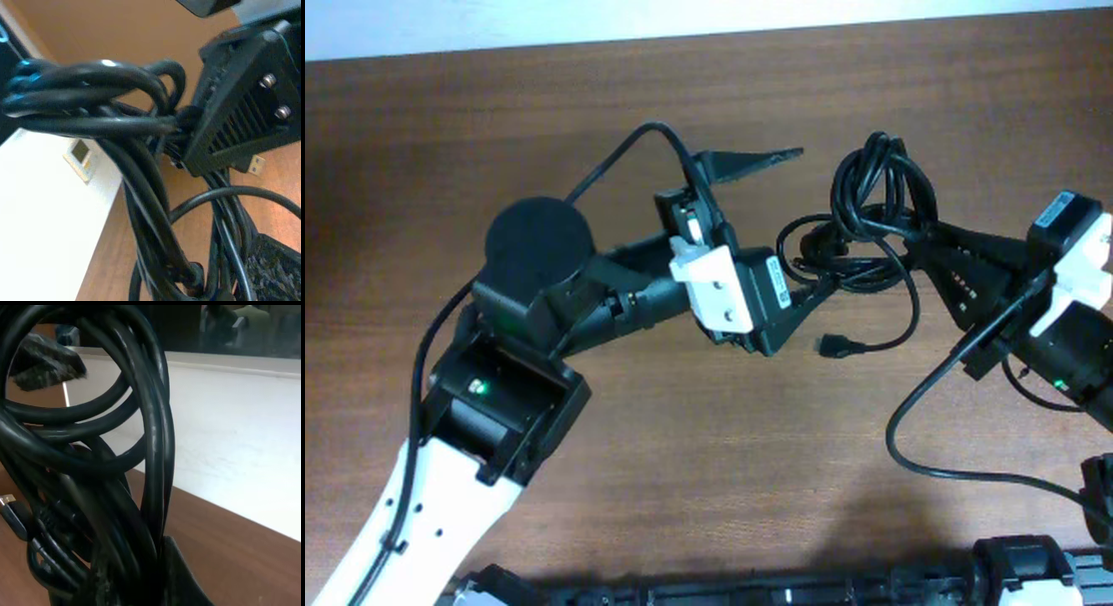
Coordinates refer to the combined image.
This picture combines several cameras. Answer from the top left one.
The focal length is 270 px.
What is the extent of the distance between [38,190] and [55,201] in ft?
0.20

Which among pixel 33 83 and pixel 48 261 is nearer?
pixel 33 83

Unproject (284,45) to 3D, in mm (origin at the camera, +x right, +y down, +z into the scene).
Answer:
(69, -54, 147)

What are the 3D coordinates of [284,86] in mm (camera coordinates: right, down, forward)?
(72, -34, 153)

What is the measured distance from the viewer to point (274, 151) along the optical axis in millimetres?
737

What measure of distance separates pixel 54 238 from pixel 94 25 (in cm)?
62.8

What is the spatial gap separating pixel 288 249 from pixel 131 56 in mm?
837

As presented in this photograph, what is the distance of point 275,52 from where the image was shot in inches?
5.75

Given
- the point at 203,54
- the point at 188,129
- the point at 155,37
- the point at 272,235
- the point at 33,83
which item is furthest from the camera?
the point at 155,37

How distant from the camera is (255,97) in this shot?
15.6 cm

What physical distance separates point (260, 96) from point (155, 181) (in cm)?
8.0

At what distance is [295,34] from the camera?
0.493 ft

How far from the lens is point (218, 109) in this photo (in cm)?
14.9

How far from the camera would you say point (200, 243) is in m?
0.63

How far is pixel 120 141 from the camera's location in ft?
0.37

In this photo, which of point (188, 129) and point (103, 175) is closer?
point (188, 129)

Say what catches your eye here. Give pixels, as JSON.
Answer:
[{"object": "cables", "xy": [135, 175]}]

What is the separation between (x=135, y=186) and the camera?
0.12m
